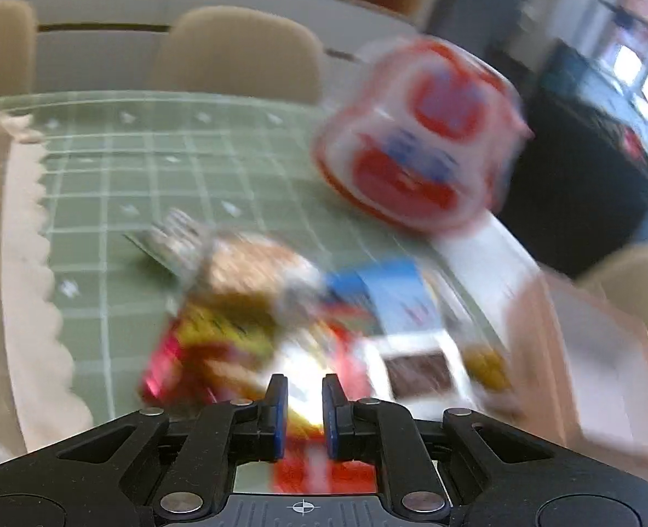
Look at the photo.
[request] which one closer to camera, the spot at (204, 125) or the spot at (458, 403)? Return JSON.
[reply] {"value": "spot at (458, 403)"}
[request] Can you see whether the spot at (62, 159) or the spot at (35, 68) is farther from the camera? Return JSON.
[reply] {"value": "spot at (35, 68)"}
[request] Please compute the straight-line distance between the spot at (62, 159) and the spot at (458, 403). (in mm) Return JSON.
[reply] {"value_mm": 436}
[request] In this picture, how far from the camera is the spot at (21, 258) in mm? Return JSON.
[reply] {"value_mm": 250}
